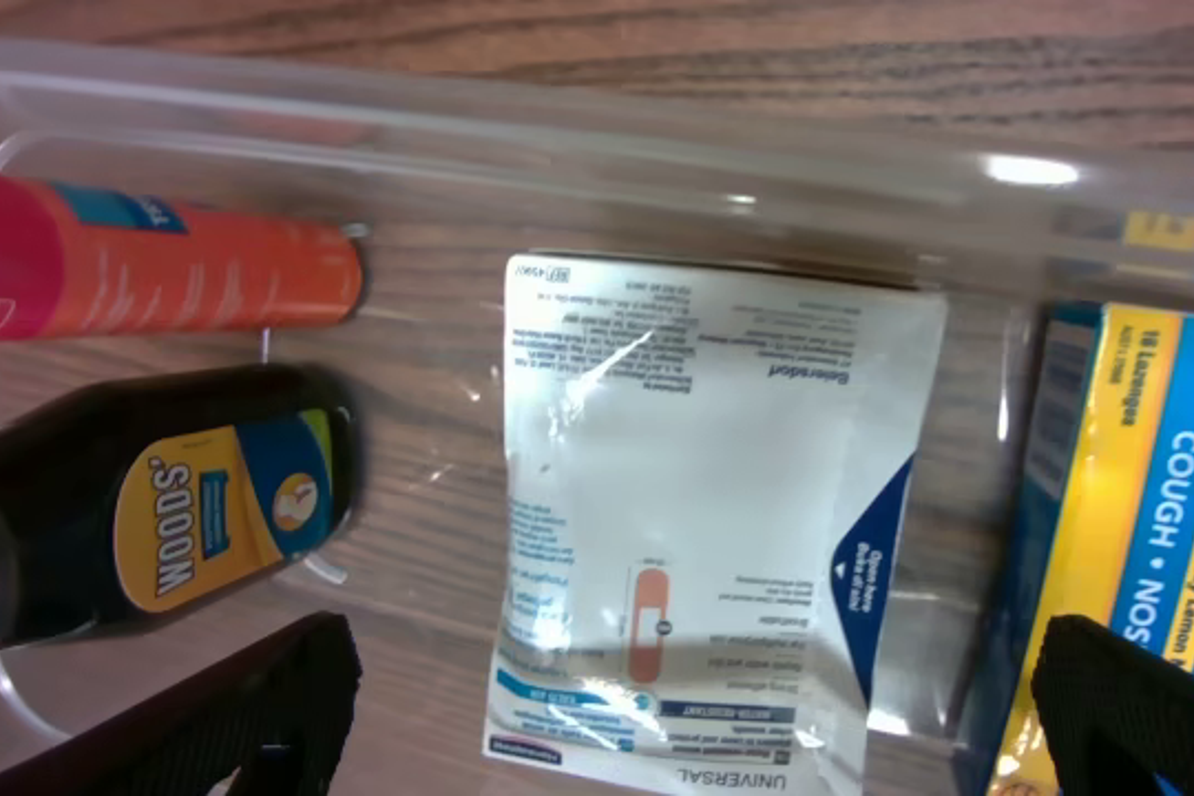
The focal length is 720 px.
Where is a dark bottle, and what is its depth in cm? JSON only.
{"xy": [173, 478], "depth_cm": 14.4}
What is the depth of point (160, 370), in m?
0.209
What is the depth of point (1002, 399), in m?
0.165
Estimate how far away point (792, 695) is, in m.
0.141
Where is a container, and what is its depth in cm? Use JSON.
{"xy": [474, 173], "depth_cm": 18.2}
